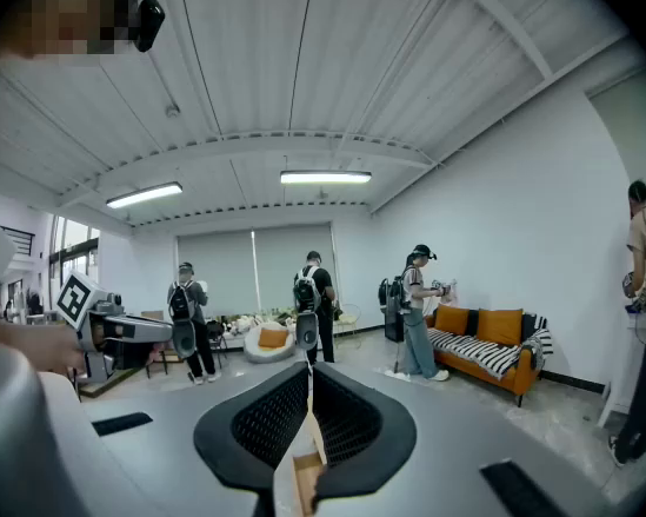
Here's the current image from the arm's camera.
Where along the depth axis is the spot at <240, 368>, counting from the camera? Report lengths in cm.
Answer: 229.9 cm
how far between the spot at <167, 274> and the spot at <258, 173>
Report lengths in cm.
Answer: 280.2 cm
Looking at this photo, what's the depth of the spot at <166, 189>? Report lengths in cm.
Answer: 159.1 cm
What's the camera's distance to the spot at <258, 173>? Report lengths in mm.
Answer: 2390 mm
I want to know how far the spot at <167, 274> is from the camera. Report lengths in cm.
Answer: 291.8 cm
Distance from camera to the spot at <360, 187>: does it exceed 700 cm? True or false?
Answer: False
